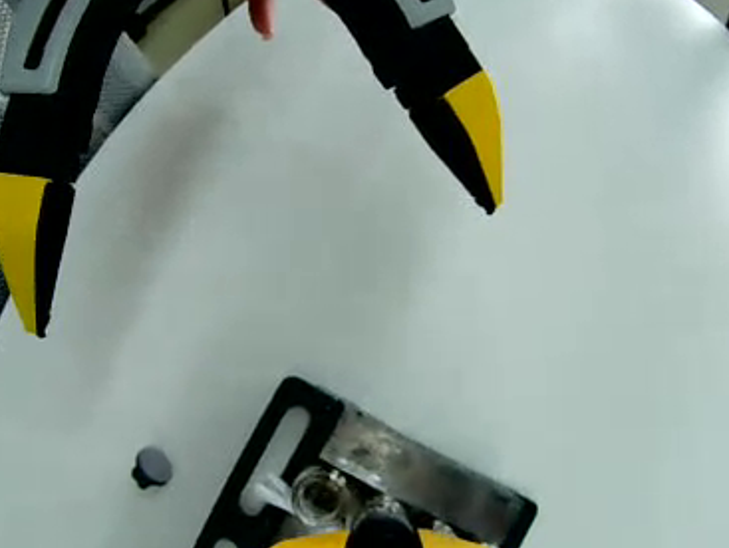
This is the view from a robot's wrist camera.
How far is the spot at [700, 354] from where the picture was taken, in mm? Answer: Somewhere near 206mm.
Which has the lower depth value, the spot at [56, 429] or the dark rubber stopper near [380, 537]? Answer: The dark rubber stopper near [380, 537].
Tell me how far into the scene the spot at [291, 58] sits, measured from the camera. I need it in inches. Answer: That's 9.7in.
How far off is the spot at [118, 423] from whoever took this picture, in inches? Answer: Depth: 6.8in.
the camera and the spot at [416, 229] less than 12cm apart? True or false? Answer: False
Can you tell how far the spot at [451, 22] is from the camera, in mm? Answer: It's roughly 117mm from the lens.
